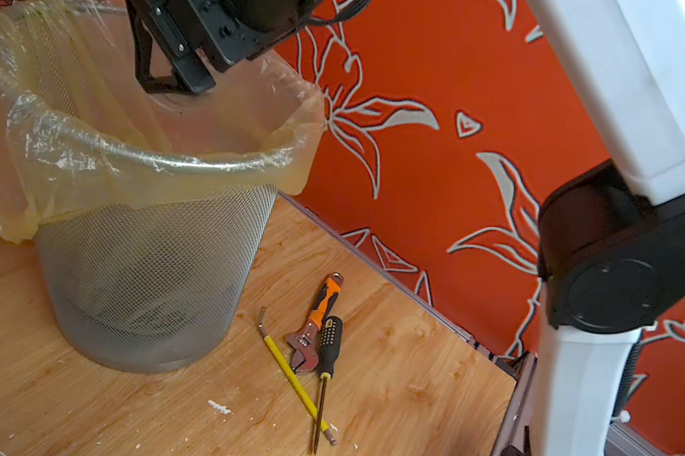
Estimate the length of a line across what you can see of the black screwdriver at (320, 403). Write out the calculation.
Real size ≈ 18.3 cm
Edge pixels: (314, 453), (333, 316)
Apparent size = √((333 − 314)² + (453 − 316)²) = 138 px
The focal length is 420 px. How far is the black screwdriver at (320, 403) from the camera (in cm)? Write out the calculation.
Distance from the camera = focal length × real size / apparent size = 420 × 18.3 / 138 = 55.7 cm
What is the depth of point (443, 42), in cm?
62.9
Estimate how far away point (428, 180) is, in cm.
73.1
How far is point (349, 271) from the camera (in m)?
0.732
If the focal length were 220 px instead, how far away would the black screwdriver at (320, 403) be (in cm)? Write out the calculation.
Distance from the camera = focal length × real size / apparent size = 220 × 18.3 / 138 = 29.2 cm
